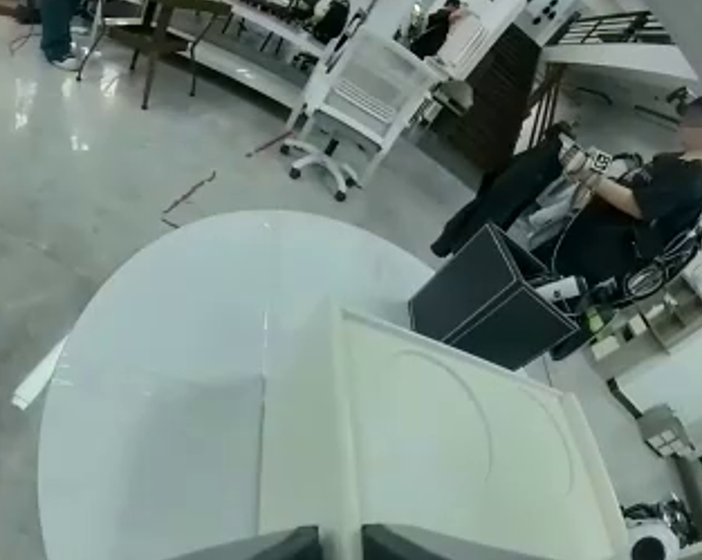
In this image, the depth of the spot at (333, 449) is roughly 11.9 cm.
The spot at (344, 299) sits 30.6 cm from the camera.
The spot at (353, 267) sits 34.6 cm from the camera.
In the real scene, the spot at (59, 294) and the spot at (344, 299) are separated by 96.4 cm, point to point.
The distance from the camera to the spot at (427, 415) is 15.1 cm.
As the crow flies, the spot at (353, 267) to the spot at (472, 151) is 483.8 cm.
